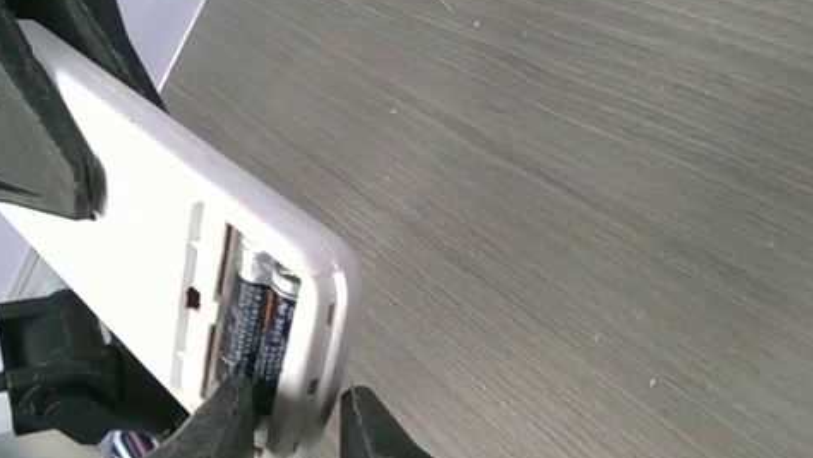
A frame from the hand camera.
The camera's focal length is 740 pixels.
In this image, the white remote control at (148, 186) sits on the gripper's left.
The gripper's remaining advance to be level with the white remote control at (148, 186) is 31 millimeters.
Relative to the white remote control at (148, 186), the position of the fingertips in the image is lower.
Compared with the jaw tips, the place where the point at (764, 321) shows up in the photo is higher.
